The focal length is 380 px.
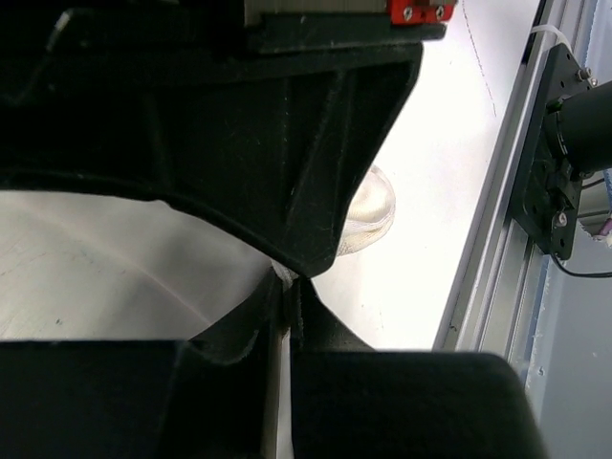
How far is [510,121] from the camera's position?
11.22 inches

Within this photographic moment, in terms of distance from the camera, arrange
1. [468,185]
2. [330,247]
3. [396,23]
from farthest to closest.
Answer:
[468,185] → [330,247] → [396,23]

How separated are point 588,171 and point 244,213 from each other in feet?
1.019

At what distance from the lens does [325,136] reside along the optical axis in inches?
3.53

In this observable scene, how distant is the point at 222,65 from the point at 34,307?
101 mm

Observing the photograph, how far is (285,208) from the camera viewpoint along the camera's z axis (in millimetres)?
98

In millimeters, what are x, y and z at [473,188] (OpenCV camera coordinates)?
(111, -28, 245)

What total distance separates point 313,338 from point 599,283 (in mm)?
336

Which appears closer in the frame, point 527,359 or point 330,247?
point 330,247

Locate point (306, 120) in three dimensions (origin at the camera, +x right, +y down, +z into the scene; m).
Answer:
(0.000, -0.025, 0.083)

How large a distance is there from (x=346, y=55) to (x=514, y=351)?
0.234 m

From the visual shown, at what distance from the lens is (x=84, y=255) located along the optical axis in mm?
121

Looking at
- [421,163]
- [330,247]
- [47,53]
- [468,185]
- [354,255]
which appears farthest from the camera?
[468,185]

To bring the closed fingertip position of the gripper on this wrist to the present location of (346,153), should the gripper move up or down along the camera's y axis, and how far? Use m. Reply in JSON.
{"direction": "up", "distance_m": 0.038}

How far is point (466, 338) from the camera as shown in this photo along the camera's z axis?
0.213 metres

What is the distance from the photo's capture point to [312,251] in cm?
11.8

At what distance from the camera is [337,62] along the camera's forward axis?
2.69 inches

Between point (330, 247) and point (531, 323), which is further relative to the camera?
point (531, 323)

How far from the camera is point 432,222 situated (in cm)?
21.7

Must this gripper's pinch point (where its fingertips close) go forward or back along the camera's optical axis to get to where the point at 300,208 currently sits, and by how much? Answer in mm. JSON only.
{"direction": "back", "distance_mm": 47}

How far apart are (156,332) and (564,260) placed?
28.8cm

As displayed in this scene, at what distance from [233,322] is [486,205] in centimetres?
21.4

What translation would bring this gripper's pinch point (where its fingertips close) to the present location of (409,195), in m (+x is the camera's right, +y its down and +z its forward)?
(0.065, -0.038, 0.060)

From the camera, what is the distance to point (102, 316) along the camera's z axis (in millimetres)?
121

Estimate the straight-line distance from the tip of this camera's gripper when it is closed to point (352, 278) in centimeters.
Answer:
4.1

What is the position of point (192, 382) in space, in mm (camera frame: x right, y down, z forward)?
(-11, 15, 38)
